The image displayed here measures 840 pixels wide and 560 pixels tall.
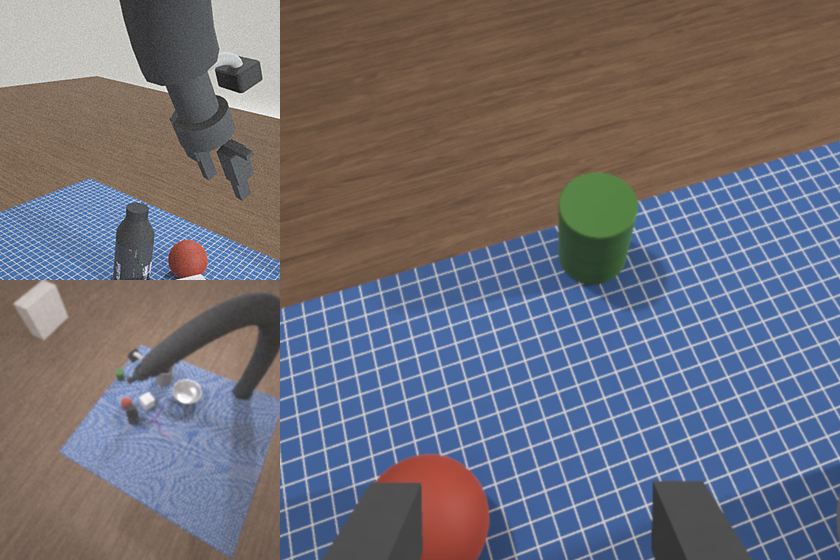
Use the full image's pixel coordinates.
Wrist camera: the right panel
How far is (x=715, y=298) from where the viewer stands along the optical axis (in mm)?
324

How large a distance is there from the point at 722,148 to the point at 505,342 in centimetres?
125.3

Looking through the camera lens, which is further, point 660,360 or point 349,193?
point 349,193

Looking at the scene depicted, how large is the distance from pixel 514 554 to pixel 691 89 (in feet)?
4.78

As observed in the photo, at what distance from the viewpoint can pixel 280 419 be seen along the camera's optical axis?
29.1 centimetres

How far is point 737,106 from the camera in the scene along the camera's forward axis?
4.864 feet

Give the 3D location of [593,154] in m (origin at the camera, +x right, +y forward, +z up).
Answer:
(0.086, 1.410, 0.324)

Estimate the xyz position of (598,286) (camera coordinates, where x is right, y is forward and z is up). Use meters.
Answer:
(0.023, 0.327, -0.004)

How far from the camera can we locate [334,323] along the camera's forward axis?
0.32 metres

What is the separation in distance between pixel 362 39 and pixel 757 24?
116.2 cm

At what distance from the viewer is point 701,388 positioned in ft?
0.98

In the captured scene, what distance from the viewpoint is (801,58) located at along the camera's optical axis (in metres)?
1.56

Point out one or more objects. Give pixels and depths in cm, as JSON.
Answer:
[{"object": "cylinder", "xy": [595, 227], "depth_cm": 28.1}, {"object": "ball", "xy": [444, 518], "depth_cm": 22.1}]

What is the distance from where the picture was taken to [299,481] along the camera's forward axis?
27.7cm

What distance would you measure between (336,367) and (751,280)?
0.24m

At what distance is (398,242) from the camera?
1.29 m
